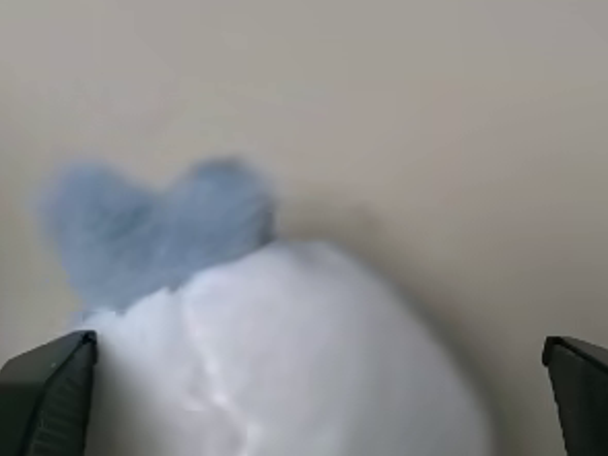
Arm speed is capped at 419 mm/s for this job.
Compute the depth of pixel <190, 401> in camera coordinates. (in millimetres)
In camera coordinates, pixel <190, 401> has a depth of 135 mm.

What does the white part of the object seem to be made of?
soft fabric

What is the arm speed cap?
419 mm/s

Of pixel <324, 223> and the plush near <271, 438>, which lies nearer to the camera?
Between pixel <324, 223> and the plush near <271, 438>, the one more in the foreground is the plush near <271, 438>.

Measure pixel <110, 362> to the plush near <271, 438>, straight line. (in millimetres)
The actual distance between pixel <110, 362> and the plush near <271, 438> is close to 31 mm.

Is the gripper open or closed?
open

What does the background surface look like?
plain beige surface

